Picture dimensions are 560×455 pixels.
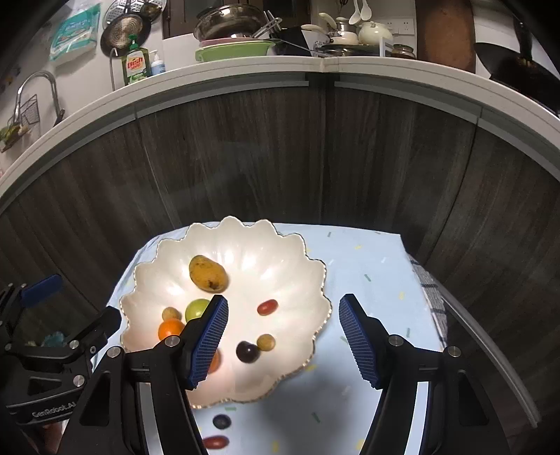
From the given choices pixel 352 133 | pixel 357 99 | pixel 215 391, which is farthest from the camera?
pixel 352 133

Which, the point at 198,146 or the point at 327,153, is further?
the point at 327,153

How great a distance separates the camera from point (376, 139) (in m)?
0.380

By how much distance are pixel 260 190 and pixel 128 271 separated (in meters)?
0.372

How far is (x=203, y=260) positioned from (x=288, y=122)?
1.224 ft

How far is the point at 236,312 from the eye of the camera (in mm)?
293

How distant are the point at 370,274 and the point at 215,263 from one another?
24.9 centimetres

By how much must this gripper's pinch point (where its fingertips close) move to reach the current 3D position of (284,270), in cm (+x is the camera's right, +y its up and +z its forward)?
(0.1, -0.6, 19.0)

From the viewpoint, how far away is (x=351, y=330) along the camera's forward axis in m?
0.095

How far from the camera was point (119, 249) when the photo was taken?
0.436 meters

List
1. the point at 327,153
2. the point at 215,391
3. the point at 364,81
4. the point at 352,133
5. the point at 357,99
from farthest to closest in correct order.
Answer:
the point at 327,153 > the point at 352,133 > the point at 357,99 > the point at 364,81 > the point at 215,391

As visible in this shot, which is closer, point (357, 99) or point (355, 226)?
point (357, 99)

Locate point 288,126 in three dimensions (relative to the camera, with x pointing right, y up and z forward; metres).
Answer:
(0.014, 0.279, 0.473)

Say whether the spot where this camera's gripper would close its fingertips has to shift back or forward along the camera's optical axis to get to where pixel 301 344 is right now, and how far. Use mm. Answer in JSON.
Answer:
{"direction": "forward", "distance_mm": 94}

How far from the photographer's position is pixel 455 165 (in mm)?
247

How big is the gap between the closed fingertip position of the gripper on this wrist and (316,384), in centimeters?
16.7

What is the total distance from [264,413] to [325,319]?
0.138 metres

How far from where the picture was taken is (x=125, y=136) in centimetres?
30.8

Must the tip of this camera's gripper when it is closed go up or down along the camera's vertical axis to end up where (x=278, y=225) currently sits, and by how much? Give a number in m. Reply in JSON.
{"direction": "up", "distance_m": 0.069}

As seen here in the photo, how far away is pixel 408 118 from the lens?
29.0 cm

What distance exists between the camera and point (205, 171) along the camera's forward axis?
0.449 meters

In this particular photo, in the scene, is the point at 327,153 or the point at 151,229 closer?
the point at 151,229

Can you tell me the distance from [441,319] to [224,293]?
0.347 meters

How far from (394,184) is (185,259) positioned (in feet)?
1.376

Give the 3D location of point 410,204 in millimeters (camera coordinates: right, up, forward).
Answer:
(251, 72, 372)

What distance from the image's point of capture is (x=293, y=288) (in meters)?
0.302

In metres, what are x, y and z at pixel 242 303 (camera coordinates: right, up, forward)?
(-0.060, -0.091, 0.304)
